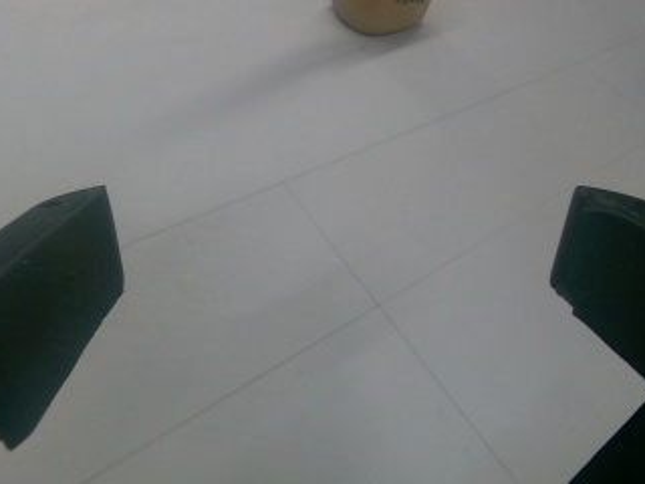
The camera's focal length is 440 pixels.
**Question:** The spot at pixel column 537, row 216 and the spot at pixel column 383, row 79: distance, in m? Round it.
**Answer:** 0.15

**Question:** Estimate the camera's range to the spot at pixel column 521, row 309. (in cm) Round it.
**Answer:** 24

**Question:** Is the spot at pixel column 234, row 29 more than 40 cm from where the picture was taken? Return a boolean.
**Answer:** False

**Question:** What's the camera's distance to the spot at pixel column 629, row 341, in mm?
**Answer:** 75

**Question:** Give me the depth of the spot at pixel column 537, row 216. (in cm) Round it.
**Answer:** 28

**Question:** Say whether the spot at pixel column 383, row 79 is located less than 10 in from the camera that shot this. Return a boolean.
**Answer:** False

